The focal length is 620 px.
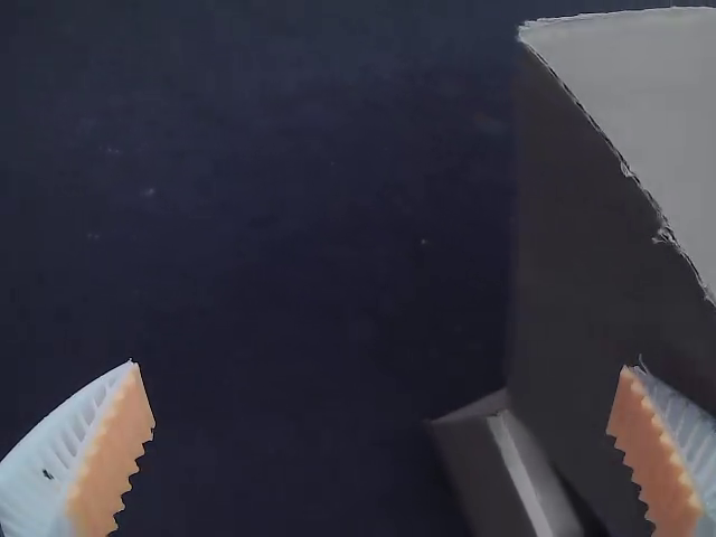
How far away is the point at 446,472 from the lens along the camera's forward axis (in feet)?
0.89

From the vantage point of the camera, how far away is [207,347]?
0.27 metres

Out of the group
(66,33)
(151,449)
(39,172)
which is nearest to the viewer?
(151,449)

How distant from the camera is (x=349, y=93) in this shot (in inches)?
12.64

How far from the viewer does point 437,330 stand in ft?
0.97

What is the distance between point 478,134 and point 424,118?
31 mm

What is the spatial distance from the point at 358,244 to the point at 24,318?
17.7 cm

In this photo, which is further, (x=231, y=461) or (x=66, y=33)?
(x=66, y=33)

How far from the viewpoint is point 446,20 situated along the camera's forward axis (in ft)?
1.14

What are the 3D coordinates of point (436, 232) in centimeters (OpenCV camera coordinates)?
(2.5, -2.4, 30.9)

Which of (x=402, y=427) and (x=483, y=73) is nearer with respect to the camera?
(x=402, y=427)

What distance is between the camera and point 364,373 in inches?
11.18

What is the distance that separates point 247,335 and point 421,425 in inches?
3.58

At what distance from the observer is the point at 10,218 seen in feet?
0.88

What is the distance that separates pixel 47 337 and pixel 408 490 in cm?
19.0

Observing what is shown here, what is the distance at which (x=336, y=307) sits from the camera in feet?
0.95

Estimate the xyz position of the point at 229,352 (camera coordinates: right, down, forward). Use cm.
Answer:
(-7.2, 3.4, 27.5)

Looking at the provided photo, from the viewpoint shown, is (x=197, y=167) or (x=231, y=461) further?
(x=197, y=167)

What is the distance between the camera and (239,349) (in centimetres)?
27.6

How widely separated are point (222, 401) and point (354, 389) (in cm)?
6.1

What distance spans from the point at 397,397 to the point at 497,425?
0.09 m

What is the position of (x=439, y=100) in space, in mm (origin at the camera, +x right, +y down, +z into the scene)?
(29, -99, 330)

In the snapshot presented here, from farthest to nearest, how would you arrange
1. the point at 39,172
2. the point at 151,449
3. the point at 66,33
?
the point at 66,33 → the point at 39,172 → the point at 151,449
